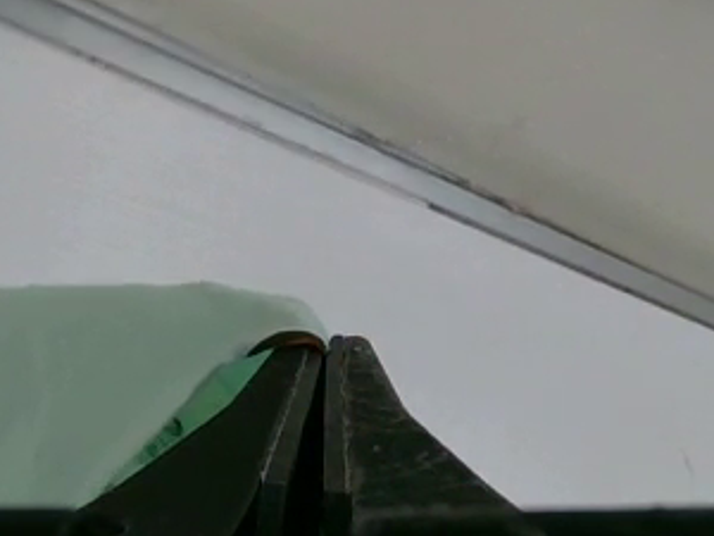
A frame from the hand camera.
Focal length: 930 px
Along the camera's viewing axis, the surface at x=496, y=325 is 61.3 centimeters out.
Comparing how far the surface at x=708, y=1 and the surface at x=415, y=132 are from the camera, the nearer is the surface at x=708, y=1.
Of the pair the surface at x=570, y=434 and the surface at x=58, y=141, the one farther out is the surface at x=570, y=434.
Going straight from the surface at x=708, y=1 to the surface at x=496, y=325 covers 24.0 centimeters.
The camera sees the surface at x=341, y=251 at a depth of 55.5 centimeters.
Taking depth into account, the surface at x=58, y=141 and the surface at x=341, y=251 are 17.4 centimeters apart.
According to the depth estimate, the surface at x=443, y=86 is 55.7 centimeters from the camera.
